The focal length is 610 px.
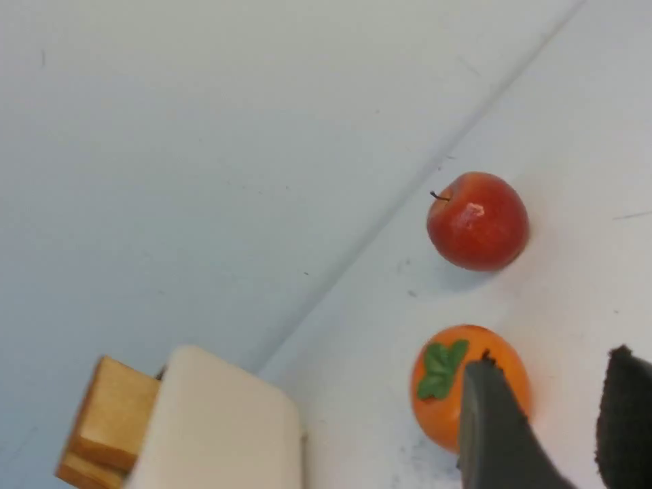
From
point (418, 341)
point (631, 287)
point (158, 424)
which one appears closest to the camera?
point (631, 287)

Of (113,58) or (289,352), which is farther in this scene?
(289,352)

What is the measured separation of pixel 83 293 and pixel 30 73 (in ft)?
0.983

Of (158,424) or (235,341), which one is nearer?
(158,424)

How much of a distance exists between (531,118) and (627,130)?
15.9 cm

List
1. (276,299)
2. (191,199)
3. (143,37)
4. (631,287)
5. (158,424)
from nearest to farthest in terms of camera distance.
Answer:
1. (631,287)
2. (158,424)
3. (143,37)
4. (191,199)
5. (276,299)

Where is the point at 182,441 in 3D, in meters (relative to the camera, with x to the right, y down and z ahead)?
(-0.119, 0.163, 0.505)

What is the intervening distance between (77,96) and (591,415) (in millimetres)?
628

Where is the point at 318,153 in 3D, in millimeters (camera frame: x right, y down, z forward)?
(-10, -114, 774)

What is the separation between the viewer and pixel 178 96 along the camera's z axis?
2.389 feet

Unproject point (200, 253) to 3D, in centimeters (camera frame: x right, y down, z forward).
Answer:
(-17.0, 1.2, 82.8)

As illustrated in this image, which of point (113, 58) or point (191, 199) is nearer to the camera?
point (113, 58)

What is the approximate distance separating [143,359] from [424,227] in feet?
1.527

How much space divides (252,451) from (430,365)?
8.40 inches

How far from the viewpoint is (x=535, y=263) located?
490mm

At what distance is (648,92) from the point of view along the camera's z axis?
49.0cm

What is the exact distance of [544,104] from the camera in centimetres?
63.1

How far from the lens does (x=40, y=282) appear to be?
0.827 meters

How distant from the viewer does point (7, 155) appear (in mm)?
739

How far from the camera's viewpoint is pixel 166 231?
81.0 centimetres

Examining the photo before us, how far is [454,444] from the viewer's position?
15.37 inches

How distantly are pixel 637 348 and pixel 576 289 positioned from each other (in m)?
0.078

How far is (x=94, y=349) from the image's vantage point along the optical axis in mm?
885
